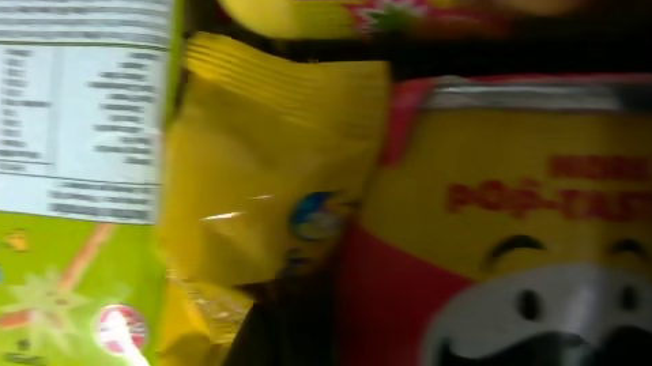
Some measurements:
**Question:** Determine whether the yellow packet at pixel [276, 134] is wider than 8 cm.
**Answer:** nope

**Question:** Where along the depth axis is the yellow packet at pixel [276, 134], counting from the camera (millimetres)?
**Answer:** That's 84 mm.

